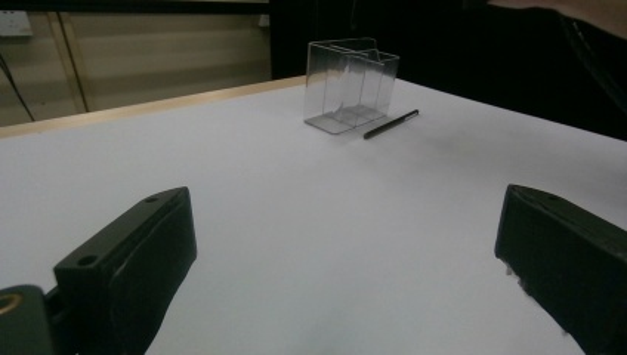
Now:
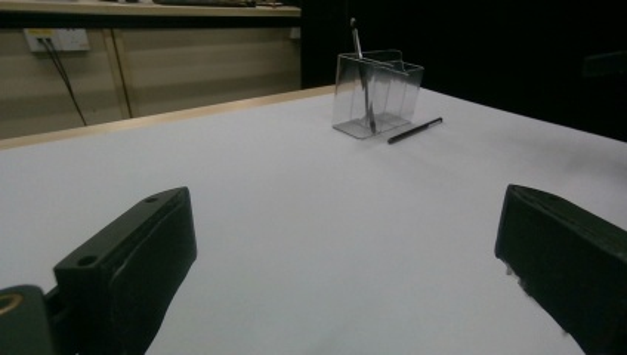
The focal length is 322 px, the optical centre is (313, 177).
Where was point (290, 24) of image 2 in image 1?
[258, 11]
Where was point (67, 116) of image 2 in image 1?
[10, 110]
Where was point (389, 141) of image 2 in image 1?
[365, 136]
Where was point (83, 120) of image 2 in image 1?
[30, 115]
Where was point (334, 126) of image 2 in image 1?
[306, 120]
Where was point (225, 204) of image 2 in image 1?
hidden
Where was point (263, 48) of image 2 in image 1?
[231, 35]
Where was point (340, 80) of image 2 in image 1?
[312, 70]
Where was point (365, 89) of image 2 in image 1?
[339, 80]
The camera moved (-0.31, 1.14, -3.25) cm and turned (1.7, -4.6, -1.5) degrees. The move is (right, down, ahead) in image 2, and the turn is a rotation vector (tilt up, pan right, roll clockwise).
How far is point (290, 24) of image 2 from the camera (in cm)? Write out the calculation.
Same point in image 1: (258, 11)
Lens distortion: small
Without the rotation = (258, 11) rotated by (-1.7, 4.6, 1.5) degrees = (289, 23)
Parallax in x = 289 - 290 = -1 px, too small to triangulate
Estimated depth ≈ 139.0 cm
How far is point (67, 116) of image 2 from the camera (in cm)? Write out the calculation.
Same point in image 1: (10, 110)
Lens distortion: small
Without the rotation = (10, 110) rotated by (-1.7, 4.6, 1.5) degrees = (58, 117)
Parallax in x = 58 - 67 = -9 px, too small to triangulate
Estimated depth ≈ 125.6 cm
